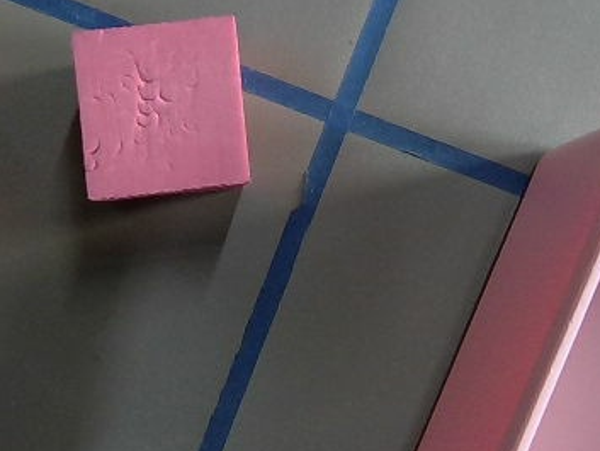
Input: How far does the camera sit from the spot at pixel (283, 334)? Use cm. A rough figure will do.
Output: 35
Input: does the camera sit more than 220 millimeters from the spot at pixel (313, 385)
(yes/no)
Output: yes
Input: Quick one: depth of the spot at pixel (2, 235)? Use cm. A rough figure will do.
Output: 34
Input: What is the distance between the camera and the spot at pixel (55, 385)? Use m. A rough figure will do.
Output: 0.34
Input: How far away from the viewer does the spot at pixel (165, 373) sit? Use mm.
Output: 345
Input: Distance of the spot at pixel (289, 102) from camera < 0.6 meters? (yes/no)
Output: yes
